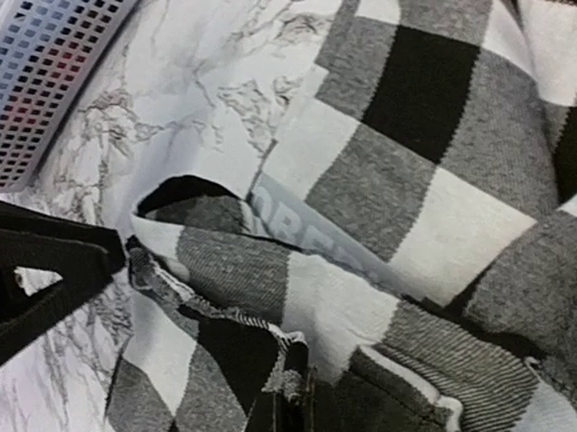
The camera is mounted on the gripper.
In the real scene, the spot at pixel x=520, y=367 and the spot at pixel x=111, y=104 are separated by 33 cm, point to point.
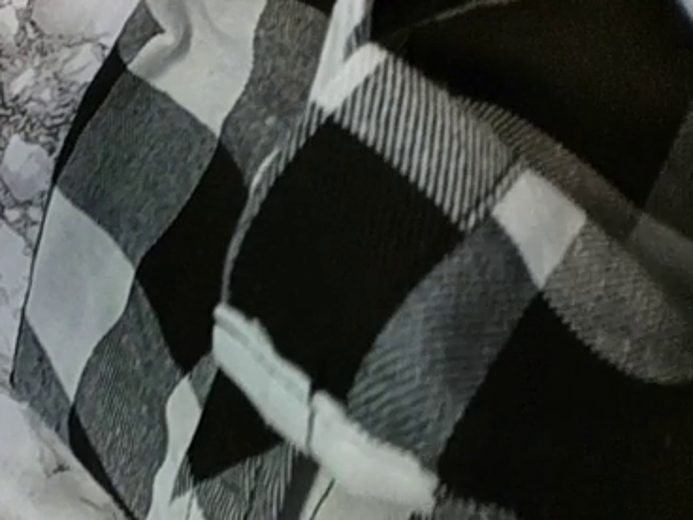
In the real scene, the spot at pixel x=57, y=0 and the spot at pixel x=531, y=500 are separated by 29 cm, point to point.
